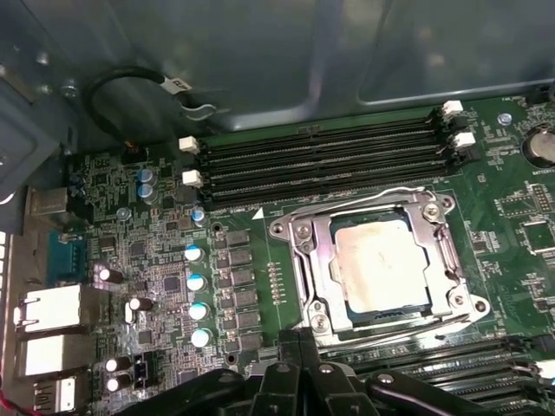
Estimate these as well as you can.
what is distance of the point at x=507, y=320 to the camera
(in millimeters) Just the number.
170
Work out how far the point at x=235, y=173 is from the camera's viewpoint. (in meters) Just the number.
0.194
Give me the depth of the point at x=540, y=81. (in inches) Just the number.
8.1
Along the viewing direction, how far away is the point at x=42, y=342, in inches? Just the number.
5.5
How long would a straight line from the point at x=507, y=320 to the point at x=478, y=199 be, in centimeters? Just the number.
6.4
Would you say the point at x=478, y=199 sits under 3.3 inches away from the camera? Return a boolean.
false
